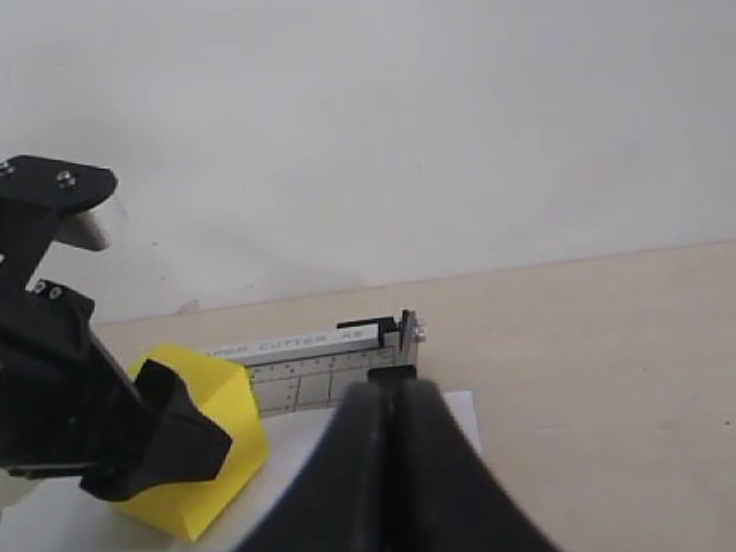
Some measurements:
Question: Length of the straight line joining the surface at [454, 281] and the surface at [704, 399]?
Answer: Going straight from the surface at [454, 281] to the surface at [704, 399] covers 23.5 centimeters.

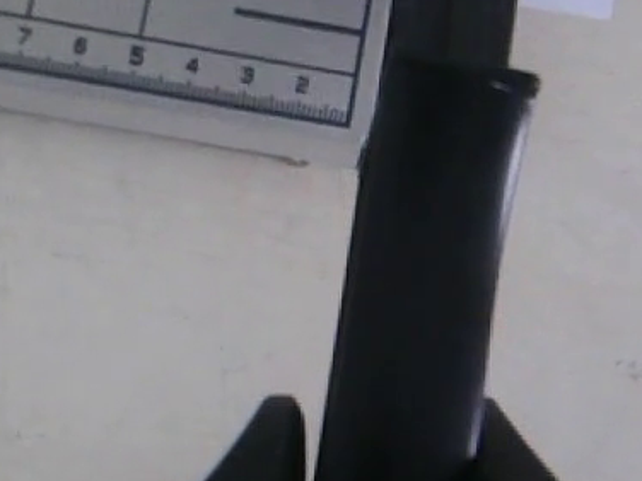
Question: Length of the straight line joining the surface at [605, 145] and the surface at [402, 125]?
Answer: Going straight from the surface at [605, 145] to the surface at [402, 125] covers 10.4 centimeters.

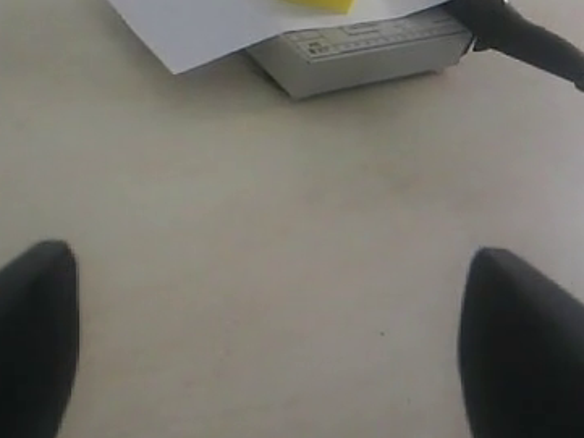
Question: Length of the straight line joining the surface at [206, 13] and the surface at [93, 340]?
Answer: Going straight from the surface at [206, 13] to the surface at [93, 340] covers 24.9 centimeters.

